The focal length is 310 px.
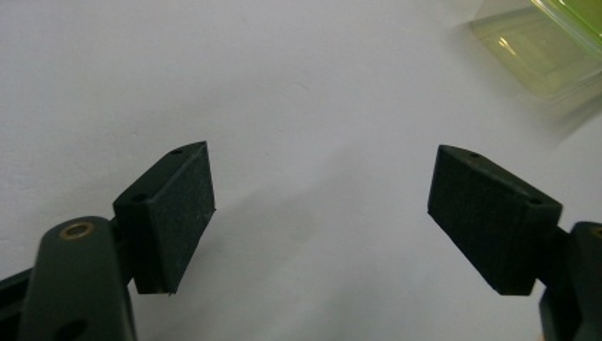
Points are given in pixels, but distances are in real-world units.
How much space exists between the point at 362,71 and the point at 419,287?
0.126 meters

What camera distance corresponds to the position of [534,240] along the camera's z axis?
72mm

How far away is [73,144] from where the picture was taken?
0.120m

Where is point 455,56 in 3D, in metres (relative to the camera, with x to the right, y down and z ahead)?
(0.114, -0.085, 0.226)

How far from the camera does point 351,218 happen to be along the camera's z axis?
0.453 feet

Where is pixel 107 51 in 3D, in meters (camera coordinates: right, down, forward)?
(-0.092, -0.056, 0.145)

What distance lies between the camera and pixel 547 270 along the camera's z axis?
0.235 feet

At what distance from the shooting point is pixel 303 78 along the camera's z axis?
6.78 inches

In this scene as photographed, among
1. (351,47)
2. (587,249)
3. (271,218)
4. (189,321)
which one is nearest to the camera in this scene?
(587,249)

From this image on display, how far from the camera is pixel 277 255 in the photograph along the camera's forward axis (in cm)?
12.1

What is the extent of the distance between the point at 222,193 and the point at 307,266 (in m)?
0.045

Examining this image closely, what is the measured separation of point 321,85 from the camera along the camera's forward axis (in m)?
0.173

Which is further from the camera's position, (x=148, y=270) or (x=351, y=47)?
(x=351, y=47)

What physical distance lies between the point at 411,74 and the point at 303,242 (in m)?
0.138

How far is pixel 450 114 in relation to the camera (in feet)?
0.633

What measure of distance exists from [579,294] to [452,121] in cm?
14.6

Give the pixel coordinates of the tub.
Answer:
[540,49]
